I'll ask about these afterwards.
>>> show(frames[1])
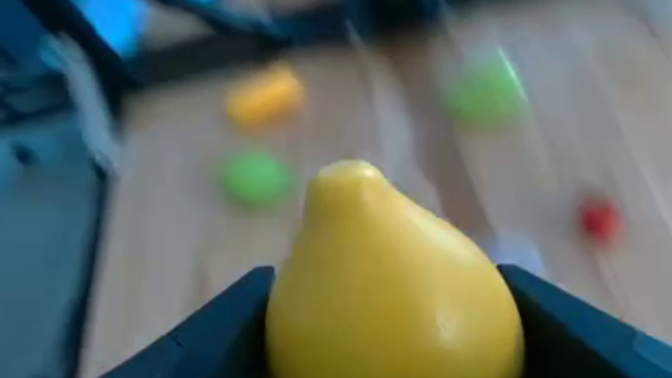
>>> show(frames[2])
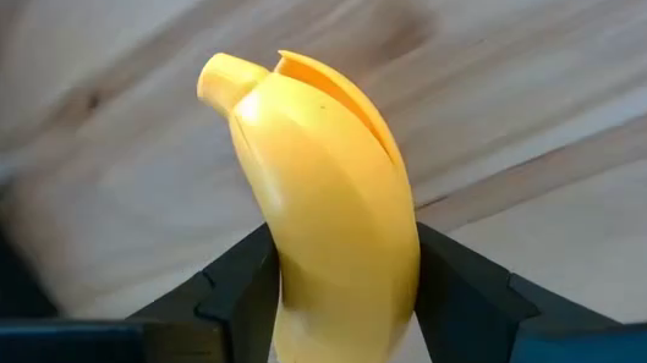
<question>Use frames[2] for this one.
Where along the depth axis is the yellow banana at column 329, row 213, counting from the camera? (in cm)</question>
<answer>approx. 8.3cm</answer>
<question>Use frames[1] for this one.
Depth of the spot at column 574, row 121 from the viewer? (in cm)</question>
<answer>approx. 50.8cm</answer>
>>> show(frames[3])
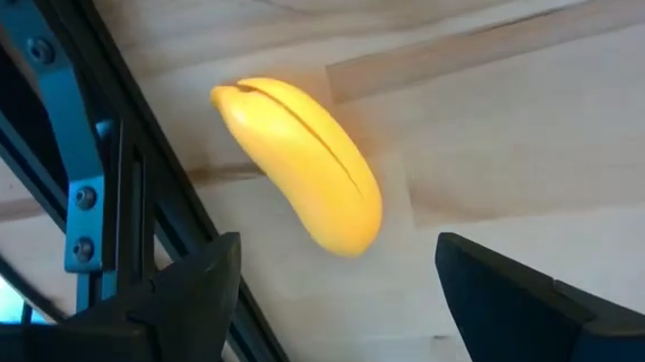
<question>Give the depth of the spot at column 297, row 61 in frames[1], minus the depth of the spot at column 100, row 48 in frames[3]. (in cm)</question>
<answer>49.9cm</answer>
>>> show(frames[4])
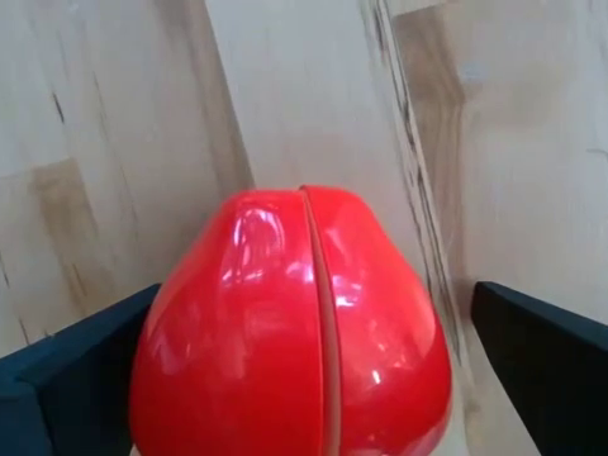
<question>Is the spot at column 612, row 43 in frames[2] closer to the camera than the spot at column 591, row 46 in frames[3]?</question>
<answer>yes</answer>
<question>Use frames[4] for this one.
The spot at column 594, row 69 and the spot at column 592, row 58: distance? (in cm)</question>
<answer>approx. 0.3cm</answer>
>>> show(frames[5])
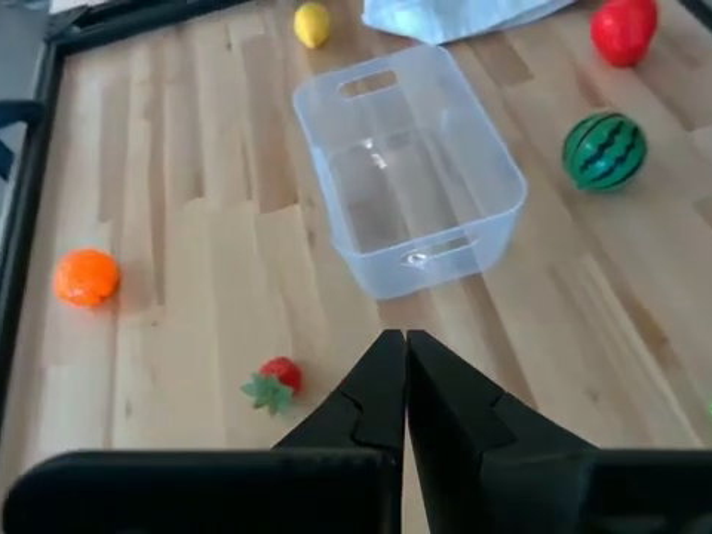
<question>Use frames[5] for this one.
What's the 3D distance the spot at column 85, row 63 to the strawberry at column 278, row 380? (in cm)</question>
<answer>approx. 56.8cm</answer>
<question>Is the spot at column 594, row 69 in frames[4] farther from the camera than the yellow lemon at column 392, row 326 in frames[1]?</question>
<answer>yes</answer>
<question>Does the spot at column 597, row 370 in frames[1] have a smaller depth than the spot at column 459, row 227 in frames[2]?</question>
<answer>yes</answer>
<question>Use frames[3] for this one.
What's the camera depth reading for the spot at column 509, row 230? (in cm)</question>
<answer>approx. 17.5cm</answer>
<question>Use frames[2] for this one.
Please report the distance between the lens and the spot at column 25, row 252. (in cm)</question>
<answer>approx. 16.3cm</answer>
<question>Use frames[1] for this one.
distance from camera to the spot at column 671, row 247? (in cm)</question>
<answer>approx. 42.6cm</answer>
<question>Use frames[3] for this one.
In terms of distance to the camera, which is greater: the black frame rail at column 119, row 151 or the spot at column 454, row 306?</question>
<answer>the black frame rail at column 119, row 151</answer>
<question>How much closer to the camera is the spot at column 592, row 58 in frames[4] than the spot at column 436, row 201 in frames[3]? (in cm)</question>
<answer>6.3cm</answer>
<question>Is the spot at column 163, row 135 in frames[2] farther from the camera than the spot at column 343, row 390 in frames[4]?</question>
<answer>yes</answer>
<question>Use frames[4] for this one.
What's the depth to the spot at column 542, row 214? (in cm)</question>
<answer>approx. 11.3cm</answer>
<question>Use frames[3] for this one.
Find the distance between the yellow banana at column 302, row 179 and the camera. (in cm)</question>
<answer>approx. 14.1cm</answer>
